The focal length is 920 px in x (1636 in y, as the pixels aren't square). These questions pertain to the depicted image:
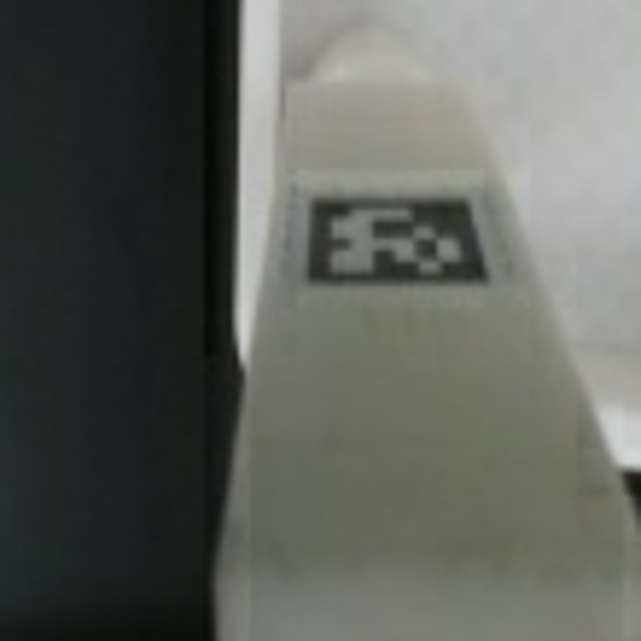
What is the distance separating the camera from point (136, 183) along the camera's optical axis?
0.670 feet

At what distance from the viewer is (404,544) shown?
6.4 centimetres

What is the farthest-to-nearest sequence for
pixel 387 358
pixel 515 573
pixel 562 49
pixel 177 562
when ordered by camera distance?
pixel 177 562
pixel 562 49
pixel 387 358
pixel 515 573

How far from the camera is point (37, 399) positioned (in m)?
0.212

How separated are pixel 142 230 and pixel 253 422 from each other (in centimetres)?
13.4

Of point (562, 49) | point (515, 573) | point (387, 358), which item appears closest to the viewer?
point (515, 573)

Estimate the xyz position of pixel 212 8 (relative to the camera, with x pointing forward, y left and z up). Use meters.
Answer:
(0.198, 0.023, 0.037)

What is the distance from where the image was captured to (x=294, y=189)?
123 millimetres

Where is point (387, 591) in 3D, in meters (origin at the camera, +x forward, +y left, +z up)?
(0.063, -0.005, -0.011)

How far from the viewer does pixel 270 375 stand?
84mm

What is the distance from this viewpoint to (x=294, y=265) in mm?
103

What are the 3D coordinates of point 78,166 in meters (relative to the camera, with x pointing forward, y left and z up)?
(0.204, 0.052, 0.019)

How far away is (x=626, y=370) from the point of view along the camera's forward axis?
0.644ft

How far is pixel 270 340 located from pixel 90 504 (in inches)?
5.42

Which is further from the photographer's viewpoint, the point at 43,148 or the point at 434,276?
the point at 43,148

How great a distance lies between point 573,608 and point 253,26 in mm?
133

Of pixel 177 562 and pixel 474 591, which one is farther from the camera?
pixel 177 562

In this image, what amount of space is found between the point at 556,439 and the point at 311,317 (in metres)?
0.028

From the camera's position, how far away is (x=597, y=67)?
0.640 ft

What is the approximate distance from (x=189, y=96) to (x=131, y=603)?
70 millimetres

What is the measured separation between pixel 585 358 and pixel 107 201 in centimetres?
10.6

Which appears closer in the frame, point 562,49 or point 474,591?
point 474,591

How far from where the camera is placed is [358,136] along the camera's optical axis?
0.141m
